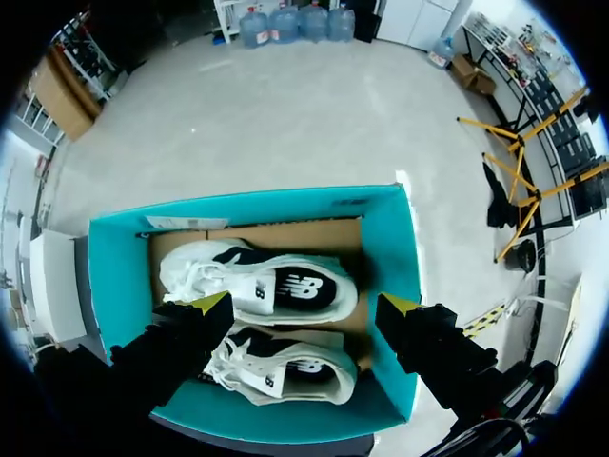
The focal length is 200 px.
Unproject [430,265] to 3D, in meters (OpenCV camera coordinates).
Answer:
(0.779, 0.255, 1.058)

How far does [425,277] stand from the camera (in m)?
1.04

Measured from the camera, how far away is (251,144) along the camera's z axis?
117.6 centimetres

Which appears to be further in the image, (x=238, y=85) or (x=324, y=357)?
(x=238, y=85)

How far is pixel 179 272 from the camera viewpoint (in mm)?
221

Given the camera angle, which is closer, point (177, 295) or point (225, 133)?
point (177, 295)

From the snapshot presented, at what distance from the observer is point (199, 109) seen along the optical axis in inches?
49.12

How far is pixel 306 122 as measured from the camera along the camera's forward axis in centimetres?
121.1

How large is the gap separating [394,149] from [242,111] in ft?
3.57

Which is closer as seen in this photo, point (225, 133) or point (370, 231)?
point (370, 231)

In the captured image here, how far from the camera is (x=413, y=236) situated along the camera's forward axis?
0.536 ft

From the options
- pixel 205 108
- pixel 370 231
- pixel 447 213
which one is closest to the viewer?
pixel 370 231

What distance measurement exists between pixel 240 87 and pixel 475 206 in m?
2.07

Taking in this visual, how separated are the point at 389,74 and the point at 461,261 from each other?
1.68m

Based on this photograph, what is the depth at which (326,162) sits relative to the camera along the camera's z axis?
115.8cm

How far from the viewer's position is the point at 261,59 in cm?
136.1

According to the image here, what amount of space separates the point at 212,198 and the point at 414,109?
5.715ft

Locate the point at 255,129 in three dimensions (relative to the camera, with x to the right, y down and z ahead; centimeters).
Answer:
(-32.6, -62.6, 119.9)

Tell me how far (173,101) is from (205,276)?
1913 millimetres

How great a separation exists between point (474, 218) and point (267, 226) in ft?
5.12

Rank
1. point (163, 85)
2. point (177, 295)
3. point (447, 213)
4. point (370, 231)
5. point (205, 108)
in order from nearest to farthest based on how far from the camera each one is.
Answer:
point (177, 295) < point (370, 231) < point (447, 213) < point (205, 108) < point (163, 85)

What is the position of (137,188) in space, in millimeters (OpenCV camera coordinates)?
(-1271, -265, 1123)

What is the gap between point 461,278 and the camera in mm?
1043
